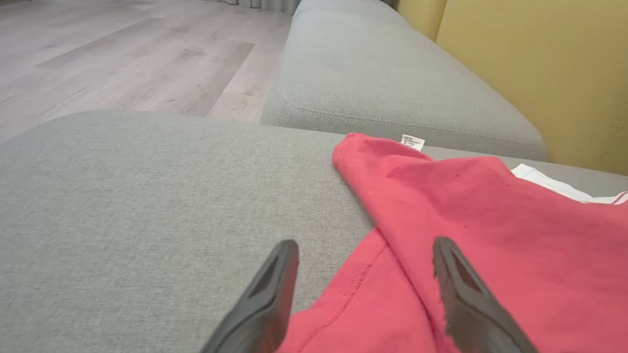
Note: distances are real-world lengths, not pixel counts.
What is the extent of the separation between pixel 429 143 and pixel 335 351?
507mm

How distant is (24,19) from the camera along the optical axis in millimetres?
2102

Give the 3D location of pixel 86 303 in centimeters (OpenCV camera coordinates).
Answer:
(-12.3, 6.9, 19.2)

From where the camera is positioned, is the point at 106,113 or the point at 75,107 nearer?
the point at 106,113

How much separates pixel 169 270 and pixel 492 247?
221mm

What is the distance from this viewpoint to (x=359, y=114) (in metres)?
0.597

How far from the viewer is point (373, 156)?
32.7 centimetres

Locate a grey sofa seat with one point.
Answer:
[370,72]

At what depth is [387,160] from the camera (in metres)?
0.323

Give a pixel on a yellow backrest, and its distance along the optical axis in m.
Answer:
(615,51), 0.555 m

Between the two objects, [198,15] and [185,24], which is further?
[198,15]

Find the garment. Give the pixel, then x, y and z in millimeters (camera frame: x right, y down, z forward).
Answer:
(475,245), at (121, 51, 238)

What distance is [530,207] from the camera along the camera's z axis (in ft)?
0.763

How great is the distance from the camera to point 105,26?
218.7cm

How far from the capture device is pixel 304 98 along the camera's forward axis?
617 millimetres

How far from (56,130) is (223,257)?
266 mm

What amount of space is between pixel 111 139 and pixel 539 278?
391 millimetres

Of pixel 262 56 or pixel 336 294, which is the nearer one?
pixel 336 294

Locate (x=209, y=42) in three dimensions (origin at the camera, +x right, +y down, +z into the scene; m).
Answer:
(-0.604, -0.782, 2.212)

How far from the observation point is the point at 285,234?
247 millimetres
